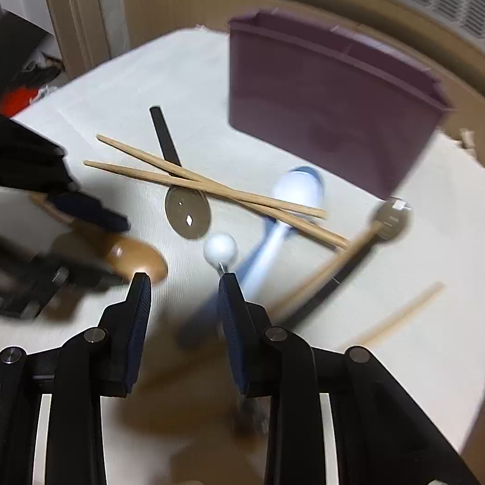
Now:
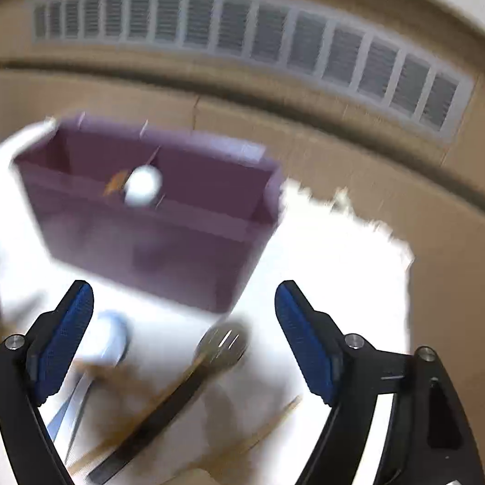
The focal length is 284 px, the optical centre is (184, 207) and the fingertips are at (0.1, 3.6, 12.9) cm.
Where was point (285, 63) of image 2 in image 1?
[433, 8]
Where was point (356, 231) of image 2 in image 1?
[476, 172]
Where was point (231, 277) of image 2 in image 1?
[399, 166]
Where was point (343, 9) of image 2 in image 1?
out of view
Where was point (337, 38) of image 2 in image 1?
out of view
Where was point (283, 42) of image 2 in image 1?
out of view
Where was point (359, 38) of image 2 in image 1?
out of view
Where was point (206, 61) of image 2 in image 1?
out of view
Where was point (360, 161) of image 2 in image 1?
[483, 110]
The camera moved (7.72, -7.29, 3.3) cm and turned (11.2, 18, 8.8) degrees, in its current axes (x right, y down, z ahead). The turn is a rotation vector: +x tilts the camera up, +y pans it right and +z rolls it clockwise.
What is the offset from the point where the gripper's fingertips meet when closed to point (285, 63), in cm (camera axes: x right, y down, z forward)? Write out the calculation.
Same point in image 1: (433, 8)
Lens distortion: too large to triangulate
Depth ≈ 24.4 cm
Right of the camera ≈ 10.1 cm
Down from the camera ≈ -14.3 cm
From the fingertips = (right, down, depth) − fingertips = (10.1, -14.3, 24.4) − (0.1, 3.6, 12.9) = (10.0, -17.9, 11.5) cm
Between the fingers? no
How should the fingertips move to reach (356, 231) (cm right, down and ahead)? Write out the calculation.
Same point in image 1: (476, 172)
Lens distortion: too large to triangulate
Depth ≈ 28.8 cm
Right of the camera ≈ 20.3 cm
Down from the camera ≈ 2.8 cm
From the fingertips = (right, down, depth) − fingertips = (20.3, 2.8, 28.8) − (0.1, 3.6, 12.9) = (20.2, -0.8, 15.9) cm
Between the fingers? no
